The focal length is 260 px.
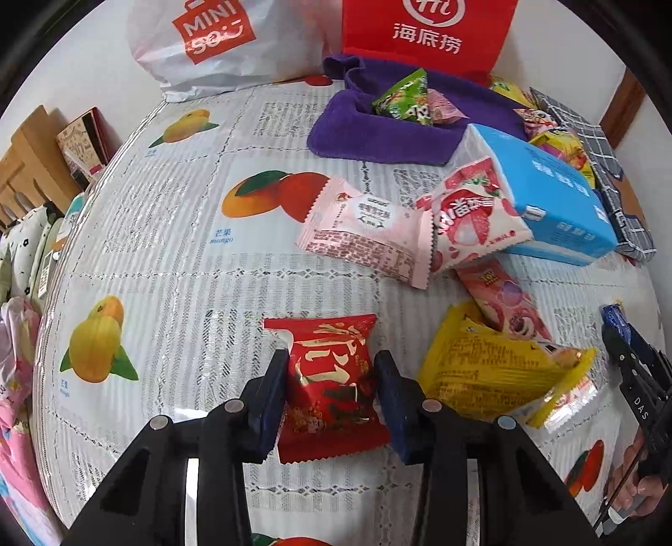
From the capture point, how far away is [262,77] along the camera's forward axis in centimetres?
24.4

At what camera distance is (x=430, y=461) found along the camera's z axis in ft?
0.175

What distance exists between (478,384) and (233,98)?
1.206 feet

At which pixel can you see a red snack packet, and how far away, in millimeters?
[332, 378], 97 millimeters

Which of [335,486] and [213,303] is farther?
[213,303]

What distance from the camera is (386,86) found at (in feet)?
0.837

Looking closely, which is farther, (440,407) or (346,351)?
(346,351)

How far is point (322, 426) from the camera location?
0.301 feet

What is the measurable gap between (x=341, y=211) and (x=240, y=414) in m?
0.117

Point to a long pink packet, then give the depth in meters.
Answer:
[504, 303], 0.126 meters

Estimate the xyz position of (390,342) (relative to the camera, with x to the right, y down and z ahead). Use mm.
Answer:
(31, 27, 133)

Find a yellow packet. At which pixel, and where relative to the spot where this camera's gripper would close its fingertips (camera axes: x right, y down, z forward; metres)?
[496,370], offset (0.074, 0.001, -0.035)

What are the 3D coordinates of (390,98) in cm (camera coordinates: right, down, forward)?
(5.2, -17.2, 17.9)

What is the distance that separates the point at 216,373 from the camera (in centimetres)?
12.1

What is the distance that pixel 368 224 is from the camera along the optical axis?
0.139m

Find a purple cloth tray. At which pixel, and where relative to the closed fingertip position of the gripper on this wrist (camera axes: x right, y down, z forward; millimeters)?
(357, 126), offset (20, -160, 35)

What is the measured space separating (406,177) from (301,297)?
128mm

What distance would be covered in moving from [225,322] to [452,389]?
0.396 feet

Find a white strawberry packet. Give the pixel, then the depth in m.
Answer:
(471, 214), 0.126 m

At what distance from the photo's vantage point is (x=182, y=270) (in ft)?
0.475

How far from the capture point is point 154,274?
0.143 metres

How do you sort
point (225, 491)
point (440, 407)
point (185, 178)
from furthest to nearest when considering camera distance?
point (185, 178)
point (440, 407)
point (225, 491)

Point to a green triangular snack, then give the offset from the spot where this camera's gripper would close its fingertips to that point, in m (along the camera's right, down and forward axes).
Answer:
(403,101), offset (0.062, -0.198, 0.040)
